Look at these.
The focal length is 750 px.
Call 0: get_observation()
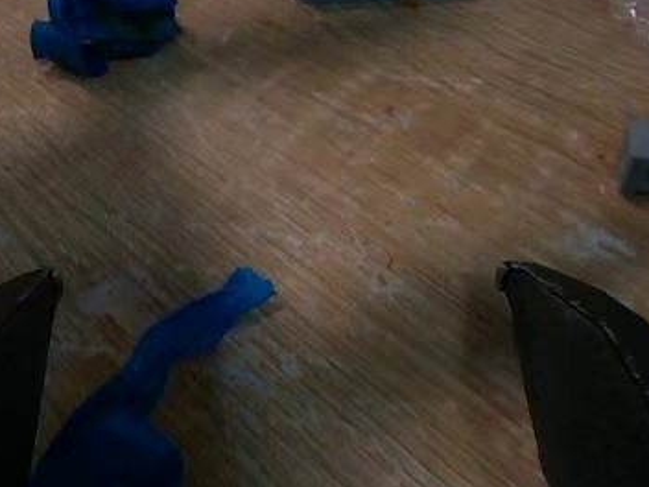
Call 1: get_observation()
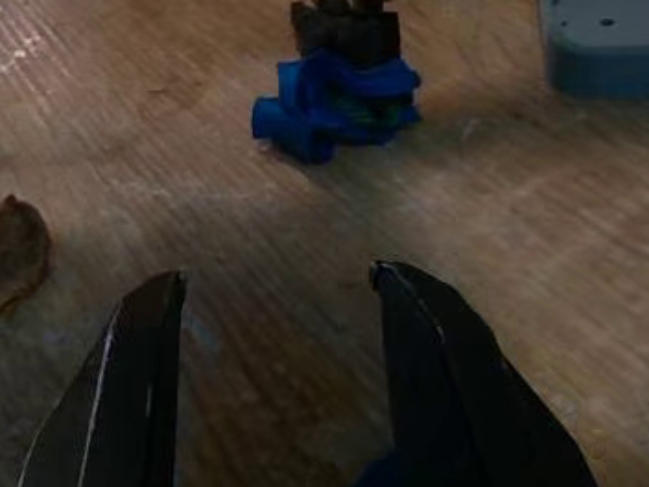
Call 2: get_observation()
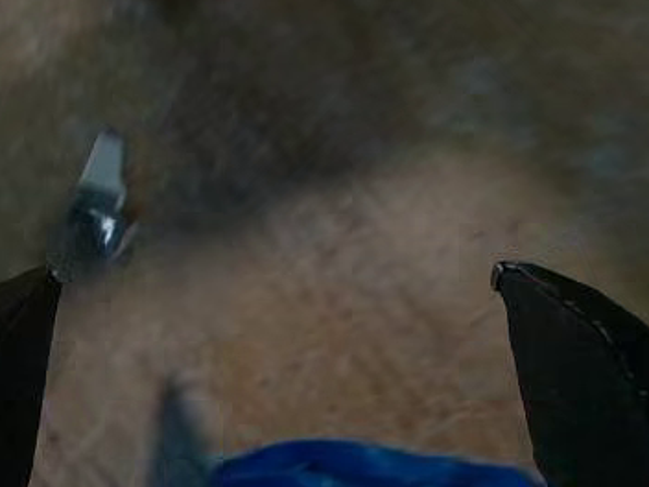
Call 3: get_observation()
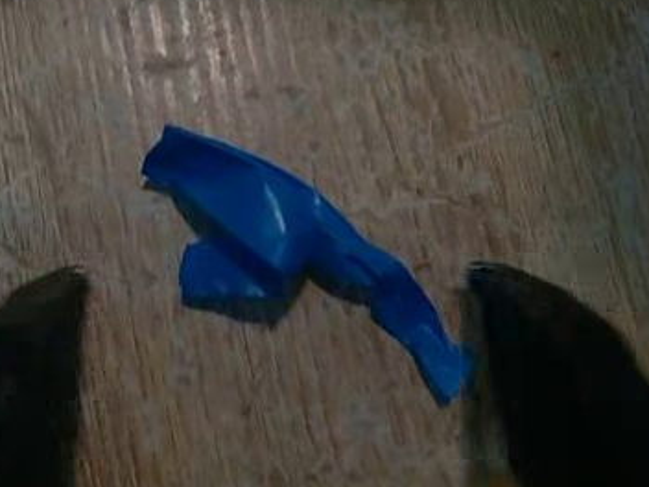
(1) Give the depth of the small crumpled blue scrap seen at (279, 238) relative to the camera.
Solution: 10.5 centimetres
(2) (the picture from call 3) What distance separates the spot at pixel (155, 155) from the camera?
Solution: 11.0 centimetres
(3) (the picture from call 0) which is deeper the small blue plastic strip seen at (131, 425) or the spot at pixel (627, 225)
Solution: the spot at pixel (627, 225)
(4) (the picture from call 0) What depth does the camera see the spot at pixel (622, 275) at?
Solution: 12.0 centimetres
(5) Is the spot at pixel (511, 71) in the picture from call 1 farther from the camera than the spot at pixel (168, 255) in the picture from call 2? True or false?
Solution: true
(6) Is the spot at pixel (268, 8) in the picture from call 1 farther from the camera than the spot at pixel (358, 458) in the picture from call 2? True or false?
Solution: true
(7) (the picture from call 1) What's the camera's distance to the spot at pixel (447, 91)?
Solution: 17.4 centimetres
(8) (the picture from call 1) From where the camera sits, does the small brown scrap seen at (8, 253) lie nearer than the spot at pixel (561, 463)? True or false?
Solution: false
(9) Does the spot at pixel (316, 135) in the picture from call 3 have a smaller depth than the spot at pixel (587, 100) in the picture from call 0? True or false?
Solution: true
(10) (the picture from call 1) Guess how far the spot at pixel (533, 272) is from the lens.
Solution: 13.9 centimetres
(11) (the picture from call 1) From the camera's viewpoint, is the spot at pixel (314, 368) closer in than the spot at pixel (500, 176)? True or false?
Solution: true
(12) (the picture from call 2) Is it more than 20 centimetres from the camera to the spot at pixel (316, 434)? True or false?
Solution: false
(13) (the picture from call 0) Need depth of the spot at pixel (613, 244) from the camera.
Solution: 12.5 centimetres
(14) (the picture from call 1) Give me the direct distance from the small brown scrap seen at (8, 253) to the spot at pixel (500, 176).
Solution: 10.4 centimetres
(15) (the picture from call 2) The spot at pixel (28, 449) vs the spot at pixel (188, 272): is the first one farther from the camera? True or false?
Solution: false
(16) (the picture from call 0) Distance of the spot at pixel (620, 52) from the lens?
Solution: 15.7 centimetres
